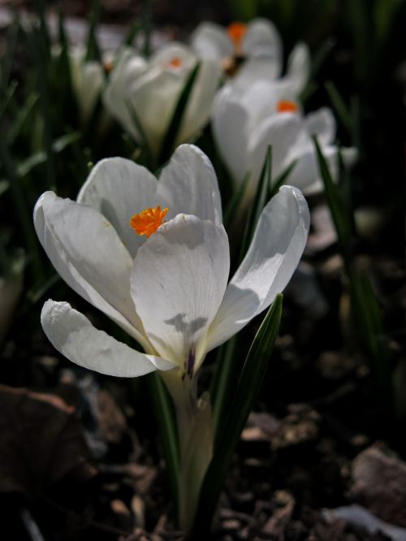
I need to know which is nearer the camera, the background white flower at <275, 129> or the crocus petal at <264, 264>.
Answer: The crocus petal is nearer.
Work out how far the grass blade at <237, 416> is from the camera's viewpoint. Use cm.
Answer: Maybe 26.5 centimeters.
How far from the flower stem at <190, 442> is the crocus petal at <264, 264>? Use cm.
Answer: It comes to 5.0 centimeters.
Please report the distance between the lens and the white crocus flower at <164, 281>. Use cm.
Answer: I'd estimate 23.9 centimeters.
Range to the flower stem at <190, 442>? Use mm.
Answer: Around 269 millimeters.
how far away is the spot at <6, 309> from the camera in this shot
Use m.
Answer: Its depth is about 0.335 meters.
